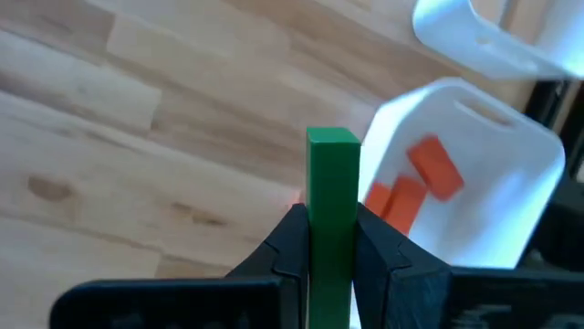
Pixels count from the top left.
Prompt: How wide is the orange-red block at (429, 156) where the fingers would close on it? Tell me briefly.
Response: Around 3.2 centimeters across.

Prompt: Give the 3D distance separating the orange-red block at (429, 156) and the green block at (333, 146). Tell me briefly.
Response: Close to 24.2 centimeters.

Prompt: What's the camera's distance to the green block at (333, 146)? Tell me briefly.
Response: Maybe 8.0 centimeters.

Prompt: Along whichever side is longest, how long is the orange-red block at (429, 156)? Tell me briefly.
Response: I'd guess 6.5 centimeters.

Prompt: Tell me how far into the scene the orange-red block at (429, 156) sits, measured from the camera. Tell me briefly.
Response: About 29.1 centimeters from the camera.

